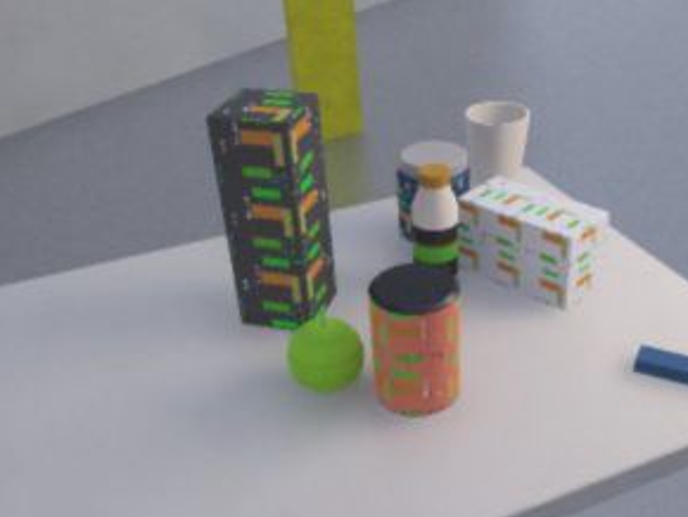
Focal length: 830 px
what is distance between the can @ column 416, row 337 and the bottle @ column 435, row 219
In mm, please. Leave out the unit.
186

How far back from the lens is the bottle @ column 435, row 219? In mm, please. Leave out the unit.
795

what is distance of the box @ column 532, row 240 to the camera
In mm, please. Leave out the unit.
796

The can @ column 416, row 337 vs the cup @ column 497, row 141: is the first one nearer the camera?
Yes

